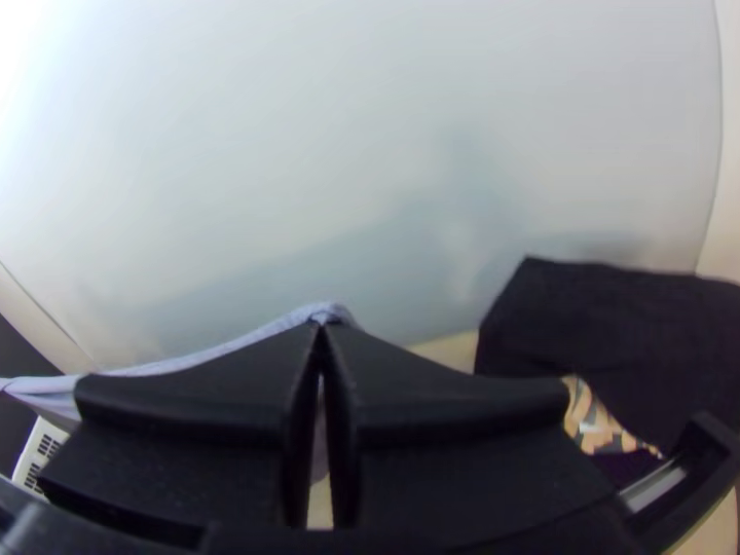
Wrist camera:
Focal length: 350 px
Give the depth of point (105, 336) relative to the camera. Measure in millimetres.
821

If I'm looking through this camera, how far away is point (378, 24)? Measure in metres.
0.328

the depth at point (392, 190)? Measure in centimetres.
48.5

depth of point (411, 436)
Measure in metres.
0.041

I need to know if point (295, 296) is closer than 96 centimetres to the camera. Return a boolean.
True

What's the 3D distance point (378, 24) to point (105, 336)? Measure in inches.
41.3

